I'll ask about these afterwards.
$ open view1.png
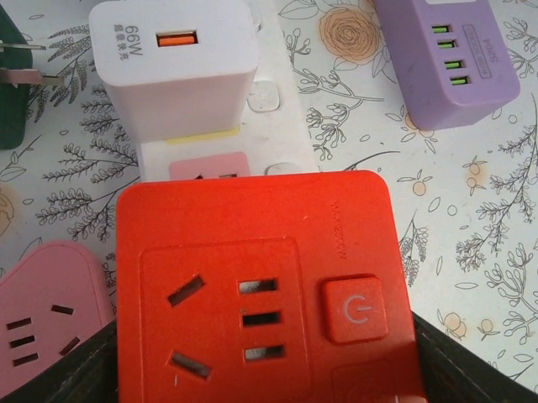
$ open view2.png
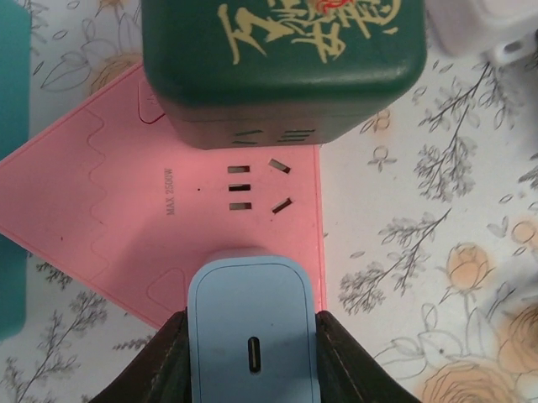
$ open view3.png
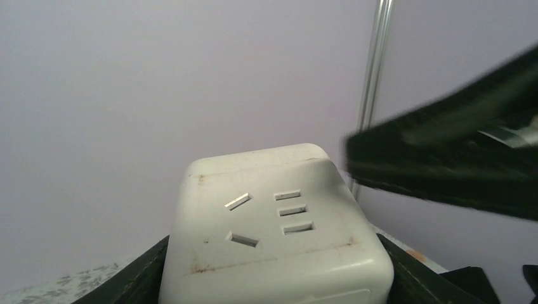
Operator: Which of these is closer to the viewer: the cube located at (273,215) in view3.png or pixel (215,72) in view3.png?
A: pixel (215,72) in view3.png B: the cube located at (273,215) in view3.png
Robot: B: the cube located at (273,215) in view3.png
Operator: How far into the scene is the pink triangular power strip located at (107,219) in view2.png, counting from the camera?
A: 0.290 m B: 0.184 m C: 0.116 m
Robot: C: 0.116 m
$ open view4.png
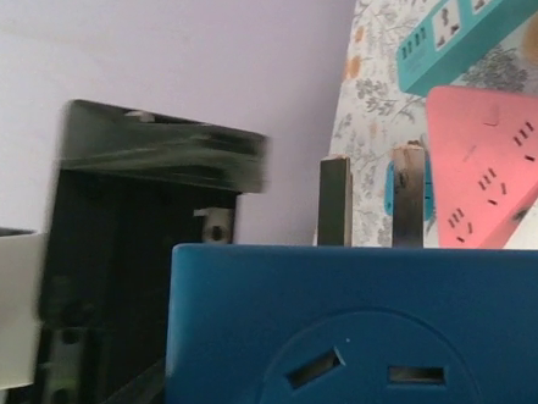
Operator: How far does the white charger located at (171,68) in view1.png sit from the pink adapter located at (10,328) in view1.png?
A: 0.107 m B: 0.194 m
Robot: A: 0.107 m
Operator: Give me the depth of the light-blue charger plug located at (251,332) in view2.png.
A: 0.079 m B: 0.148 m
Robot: A: 0.079 m
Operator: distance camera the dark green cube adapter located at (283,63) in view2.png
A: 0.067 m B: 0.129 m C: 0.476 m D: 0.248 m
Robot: A: 0.067 m
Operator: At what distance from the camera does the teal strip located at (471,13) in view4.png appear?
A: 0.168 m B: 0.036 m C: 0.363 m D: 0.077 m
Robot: C: 0.363 m
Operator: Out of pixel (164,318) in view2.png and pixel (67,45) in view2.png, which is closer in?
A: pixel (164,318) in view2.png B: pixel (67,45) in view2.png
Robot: A: pixel (164,318) in view2.png
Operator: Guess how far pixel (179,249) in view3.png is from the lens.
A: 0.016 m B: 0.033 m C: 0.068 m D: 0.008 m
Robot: C: 0.068 m
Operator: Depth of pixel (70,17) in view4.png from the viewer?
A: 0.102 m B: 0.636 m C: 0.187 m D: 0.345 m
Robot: B: 0.636 m
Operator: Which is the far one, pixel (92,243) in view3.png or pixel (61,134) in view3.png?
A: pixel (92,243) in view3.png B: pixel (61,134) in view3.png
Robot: A: pixel (92,243) in view3.png
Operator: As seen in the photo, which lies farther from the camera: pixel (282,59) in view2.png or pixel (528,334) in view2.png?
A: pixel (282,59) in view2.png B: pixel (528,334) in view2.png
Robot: B: pixel (528,334) in view2.png
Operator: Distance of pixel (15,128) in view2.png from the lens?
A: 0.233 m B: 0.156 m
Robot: B: 0.156 m
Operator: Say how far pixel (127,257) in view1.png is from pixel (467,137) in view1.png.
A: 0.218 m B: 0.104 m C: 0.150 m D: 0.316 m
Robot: A: 0.218 m
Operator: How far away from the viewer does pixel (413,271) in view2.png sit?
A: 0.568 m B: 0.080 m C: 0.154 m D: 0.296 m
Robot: C: 0.154 m
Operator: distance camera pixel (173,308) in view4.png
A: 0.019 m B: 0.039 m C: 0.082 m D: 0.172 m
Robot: C: 0.082 m
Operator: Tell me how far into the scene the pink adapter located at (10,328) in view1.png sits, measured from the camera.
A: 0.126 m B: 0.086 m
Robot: A: 0.126 m
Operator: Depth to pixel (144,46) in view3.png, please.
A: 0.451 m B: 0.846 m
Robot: A: 0.451 m
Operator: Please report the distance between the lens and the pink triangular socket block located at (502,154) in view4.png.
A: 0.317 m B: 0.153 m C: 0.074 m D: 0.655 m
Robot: A: 0.317 m
